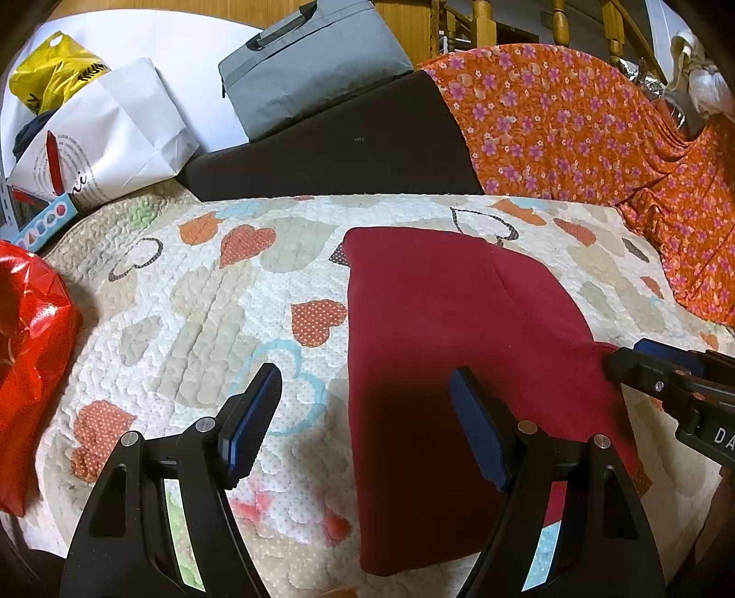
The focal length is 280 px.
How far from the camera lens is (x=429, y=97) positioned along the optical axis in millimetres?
398

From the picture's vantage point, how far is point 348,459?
0.545ft

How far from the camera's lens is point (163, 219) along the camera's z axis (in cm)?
44.8

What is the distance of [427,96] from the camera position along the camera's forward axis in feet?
1.30

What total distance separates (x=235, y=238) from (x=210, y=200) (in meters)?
0.24

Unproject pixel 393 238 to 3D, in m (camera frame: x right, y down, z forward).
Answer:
(0.026, -0.054, 0.240)

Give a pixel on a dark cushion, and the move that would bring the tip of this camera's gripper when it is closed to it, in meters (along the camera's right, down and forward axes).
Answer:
(349, 152), offset (-0.025, -0.309, 0.342)

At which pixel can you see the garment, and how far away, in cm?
(460, 350), 16.0 cm

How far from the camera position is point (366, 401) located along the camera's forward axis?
0.15 metres

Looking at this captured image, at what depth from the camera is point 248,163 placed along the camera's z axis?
1.589 feet

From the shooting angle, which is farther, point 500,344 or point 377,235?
point 377,235

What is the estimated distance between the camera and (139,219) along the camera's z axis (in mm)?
427

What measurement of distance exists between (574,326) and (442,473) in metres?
0.14

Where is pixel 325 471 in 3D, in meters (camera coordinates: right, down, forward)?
(-0.024, 0.110, 0.159)

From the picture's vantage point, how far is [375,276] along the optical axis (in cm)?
21.0

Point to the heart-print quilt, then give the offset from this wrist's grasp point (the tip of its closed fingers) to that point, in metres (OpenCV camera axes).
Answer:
[193, 313], offset (-0.188, -0.022, 0.143)

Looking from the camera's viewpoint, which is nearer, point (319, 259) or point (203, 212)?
point (319, 259)

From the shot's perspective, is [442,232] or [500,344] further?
[442,232]

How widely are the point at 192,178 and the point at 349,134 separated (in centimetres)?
35.3

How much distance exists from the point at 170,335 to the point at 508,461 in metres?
0.31
